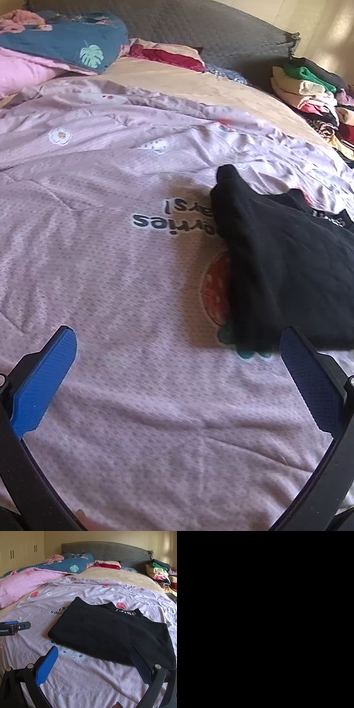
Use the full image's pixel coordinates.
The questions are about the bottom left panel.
<question>Point column 88, row 550: less than 100 inches from camera? Answer in JSON.</question>
<answer>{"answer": true}</answer>
<question>Does the quilt located at column 80, row 680 lie farther from the camera than the black shirt located at column 109, row 635? Answer in JSON.</question>
<answer>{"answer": false}</answer>
<question>Give me the direct distance from the quilt located at column 80, row 680 to point column 123, row 651. (Unit: inches) Answer in JSON.</question>
<answer>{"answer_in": 5.4}</answer>
<question>how far away is point column 123, row 651 from the camera in this shot
(Unit: inches) Answer in JSON.</question>
<answer>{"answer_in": 8.7}</answer>
<question>Estimate the depth separation of point column 69, row 577 relative to point column 75, row 632. (Unit: inches) Answer in JSON.</question>
<answer>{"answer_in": 17.6}</answer>
